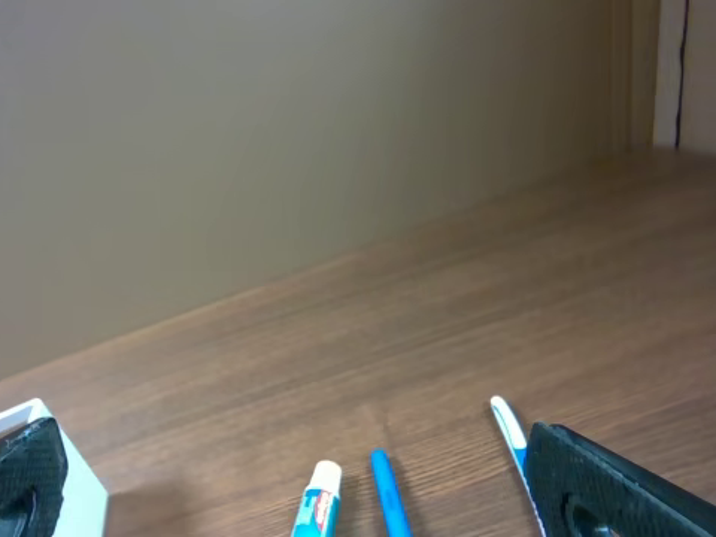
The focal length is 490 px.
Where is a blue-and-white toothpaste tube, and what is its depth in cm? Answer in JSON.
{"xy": [313, 509], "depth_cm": 28.4}
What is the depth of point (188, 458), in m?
0.386
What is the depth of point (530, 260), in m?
0.490
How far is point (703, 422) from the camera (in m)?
0.278
